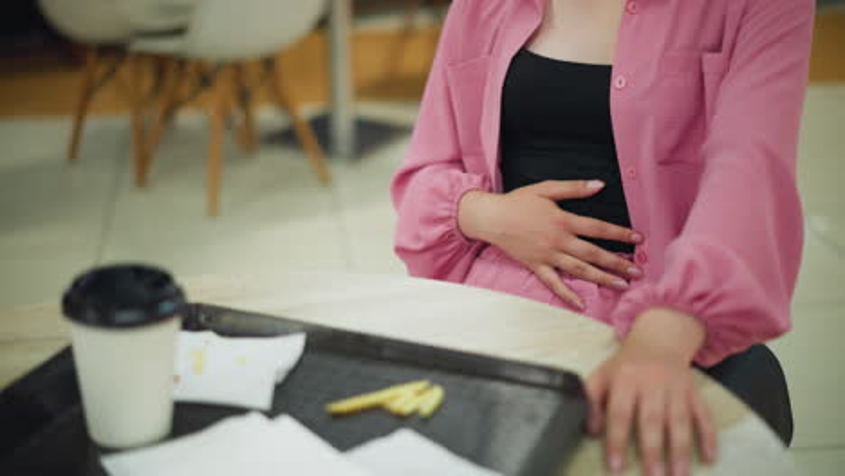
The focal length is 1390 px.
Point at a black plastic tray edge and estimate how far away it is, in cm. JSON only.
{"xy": [389, 348], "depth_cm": 112.3}
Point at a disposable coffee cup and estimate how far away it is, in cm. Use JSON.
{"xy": [125, 350], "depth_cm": 98.3}
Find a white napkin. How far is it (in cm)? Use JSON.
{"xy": [233, 368], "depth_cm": 111.0}
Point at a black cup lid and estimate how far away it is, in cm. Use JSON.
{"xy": [123, 296], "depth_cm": 97.6}
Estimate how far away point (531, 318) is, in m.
1.193
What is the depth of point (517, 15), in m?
1.443
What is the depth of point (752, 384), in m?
1.322
